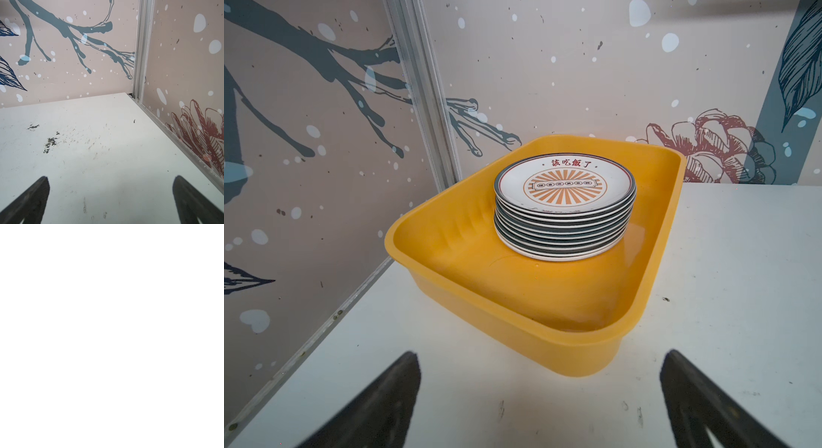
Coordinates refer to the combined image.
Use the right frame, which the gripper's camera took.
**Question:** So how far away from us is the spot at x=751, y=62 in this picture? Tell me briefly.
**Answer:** That's 342 mm.

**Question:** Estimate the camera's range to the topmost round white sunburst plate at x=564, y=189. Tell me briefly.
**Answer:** Its depth is about 331 mm.

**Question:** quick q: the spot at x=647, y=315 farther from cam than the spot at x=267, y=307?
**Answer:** No.

